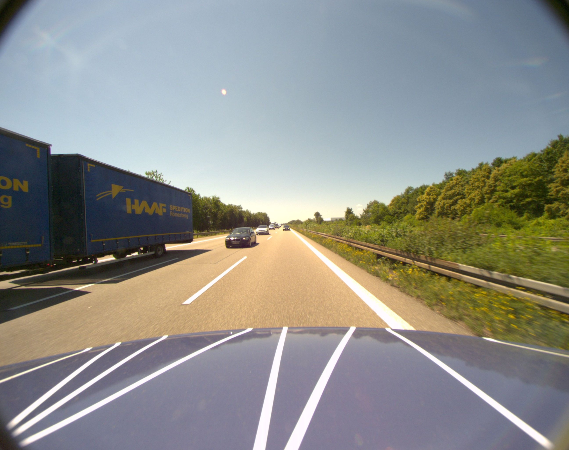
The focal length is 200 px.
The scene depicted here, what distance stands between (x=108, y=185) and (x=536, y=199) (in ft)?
160

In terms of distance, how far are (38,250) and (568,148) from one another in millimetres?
54249

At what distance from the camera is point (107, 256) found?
7.33 m

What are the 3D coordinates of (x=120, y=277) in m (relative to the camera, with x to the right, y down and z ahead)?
(-5.75, 1.75, 6.95)

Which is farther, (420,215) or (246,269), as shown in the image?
(420,215)

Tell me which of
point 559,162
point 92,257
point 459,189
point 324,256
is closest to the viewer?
point 92,257

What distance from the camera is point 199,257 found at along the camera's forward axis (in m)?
10.9

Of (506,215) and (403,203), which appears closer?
(506,215)

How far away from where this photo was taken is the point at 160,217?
10396 millimetres

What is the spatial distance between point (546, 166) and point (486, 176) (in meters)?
8.53

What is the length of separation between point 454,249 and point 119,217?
10.9 meters

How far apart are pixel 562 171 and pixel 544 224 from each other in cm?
699

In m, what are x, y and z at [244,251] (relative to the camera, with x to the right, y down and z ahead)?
(-2.67, 1.55, 13.00)

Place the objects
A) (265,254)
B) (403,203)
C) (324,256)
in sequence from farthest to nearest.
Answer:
(403,203)
(265,254)
(324,256)

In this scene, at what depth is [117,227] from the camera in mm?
7763

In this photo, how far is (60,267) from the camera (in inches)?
230

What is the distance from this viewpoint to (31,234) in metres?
5.12

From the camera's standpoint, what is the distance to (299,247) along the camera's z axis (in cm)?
1405

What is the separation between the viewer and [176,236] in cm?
1187

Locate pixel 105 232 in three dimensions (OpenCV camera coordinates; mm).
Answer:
(-6528, 174, 7251)

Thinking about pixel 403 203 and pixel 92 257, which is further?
pixel 403 203

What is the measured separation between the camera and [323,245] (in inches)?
538

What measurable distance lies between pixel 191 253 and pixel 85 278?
18.3 feet
